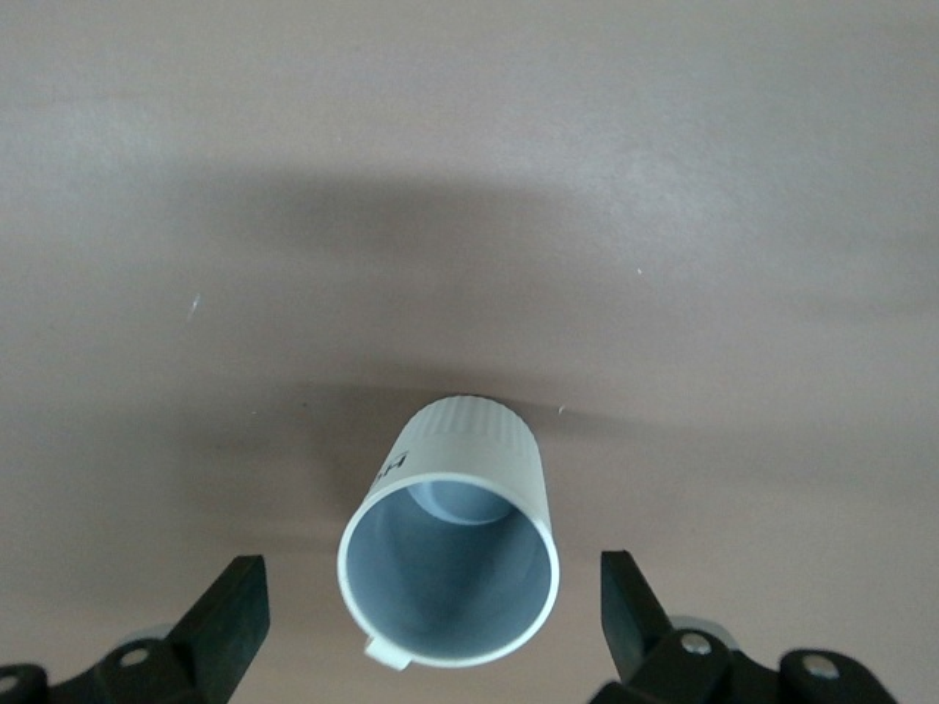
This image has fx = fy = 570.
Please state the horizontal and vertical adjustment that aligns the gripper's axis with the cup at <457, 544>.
0.4 centimetres right, 5.3 centimetres down
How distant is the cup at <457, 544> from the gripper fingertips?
approx 13.3 centimetres
